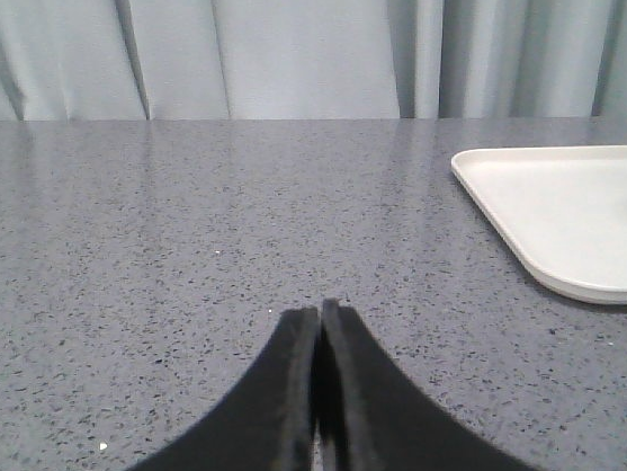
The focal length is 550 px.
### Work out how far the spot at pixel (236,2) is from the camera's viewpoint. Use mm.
roughly 545 mm

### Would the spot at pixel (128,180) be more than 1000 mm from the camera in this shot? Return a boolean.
false

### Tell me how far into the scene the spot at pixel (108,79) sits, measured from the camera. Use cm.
roughly 57.6 cm

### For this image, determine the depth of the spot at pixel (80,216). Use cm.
roughly 37.2 cm

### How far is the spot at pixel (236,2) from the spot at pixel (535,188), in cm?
roughly 34.0 cm

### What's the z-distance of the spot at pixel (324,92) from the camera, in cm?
roughly 58.9 cm

